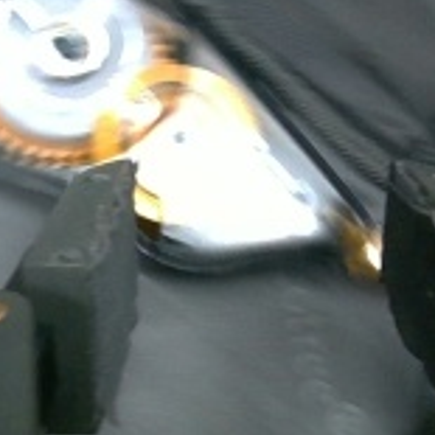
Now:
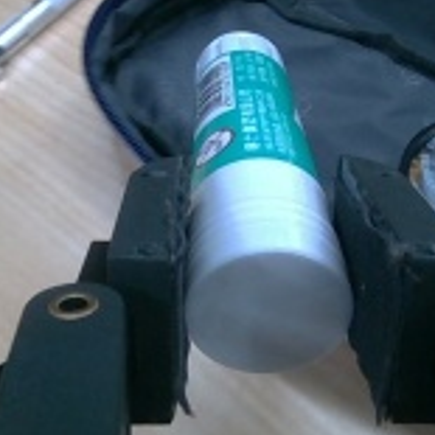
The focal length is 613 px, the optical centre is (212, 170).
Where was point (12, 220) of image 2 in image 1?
out of view
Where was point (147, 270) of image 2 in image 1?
on the gripper
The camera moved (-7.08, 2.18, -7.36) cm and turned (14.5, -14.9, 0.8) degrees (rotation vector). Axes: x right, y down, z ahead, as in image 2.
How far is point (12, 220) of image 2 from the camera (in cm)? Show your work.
Same point in image 1: out of view, so can't triangulate
Depth by eye ≈ 21.3 cm
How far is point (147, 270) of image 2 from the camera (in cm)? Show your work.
Same point in image 1: it moves with the camera, so can't triangulate
Depth by eye ≈ 7.1 cm
